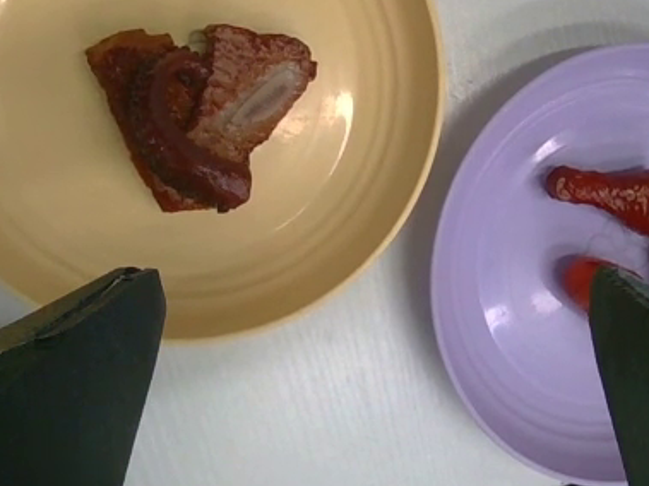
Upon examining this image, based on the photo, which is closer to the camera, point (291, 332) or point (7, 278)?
point (7, 278)

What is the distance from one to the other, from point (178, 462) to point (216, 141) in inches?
5.62

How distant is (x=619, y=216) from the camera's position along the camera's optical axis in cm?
32.5

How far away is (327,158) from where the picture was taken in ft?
1.019

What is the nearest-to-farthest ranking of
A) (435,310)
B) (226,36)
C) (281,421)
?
(226,36) → (435,310) → (281,421)

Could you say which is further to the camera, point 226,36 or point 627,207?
point 627,207

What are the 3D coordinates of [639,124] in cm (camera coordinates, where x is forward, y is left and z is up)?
(33.0, -14.5, 5.5)

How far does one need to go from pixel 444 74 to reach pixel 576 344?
0.148 meters

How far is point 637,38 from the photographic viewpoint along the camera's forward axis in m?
0.329

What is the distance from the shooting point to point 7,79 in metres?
0.283

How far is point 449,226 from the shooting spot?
1.019ft

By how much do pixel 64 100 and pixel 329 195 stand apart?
11.0cm

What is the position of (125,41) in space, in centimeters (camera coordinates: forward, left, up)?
(27.5, 7.3, 7.4)

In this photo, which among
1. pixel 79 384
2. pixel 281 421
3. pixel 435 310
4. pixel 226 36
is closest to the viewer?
pixel 79 384

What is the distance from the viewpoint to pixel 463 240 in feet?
1.052

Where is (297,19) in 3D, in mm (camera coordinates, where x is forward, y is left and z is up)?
(299, 11, 91)

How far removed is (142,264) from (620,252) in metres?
0.214

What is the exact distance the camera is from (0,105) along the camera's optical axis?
284 millimetres

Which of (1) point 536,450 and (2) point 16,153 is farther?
(1) point 536,450

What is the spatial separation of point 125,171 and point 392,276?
0.395ft

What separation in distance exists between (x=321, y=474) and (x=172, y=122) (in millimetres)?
174

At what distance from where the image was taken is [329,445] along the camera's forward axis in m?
0.338

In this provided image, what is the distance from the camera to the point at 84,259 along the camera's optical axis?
29.7 centimetres
